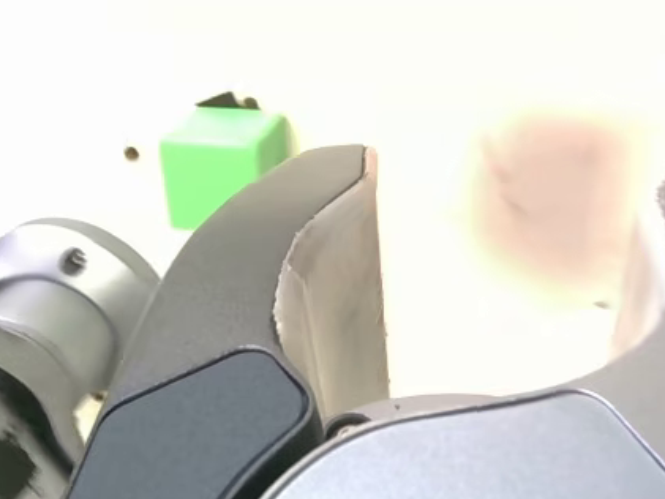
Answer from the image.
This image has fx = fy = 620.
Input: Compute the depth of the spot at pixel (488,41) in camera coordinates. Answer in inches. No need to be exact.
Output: about 9 in
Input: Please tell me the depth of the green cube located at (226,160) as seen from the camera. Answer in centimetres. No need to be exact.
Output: about 24 cm
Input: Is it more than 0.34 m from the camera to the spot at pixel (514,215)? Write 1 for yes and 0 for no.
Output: 0
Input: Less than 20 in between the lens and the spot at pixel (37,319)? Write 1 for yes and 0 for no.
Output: 1
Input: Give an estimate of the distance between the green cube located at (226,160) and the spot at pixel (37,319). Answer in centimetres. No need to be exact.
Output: about 12 cm
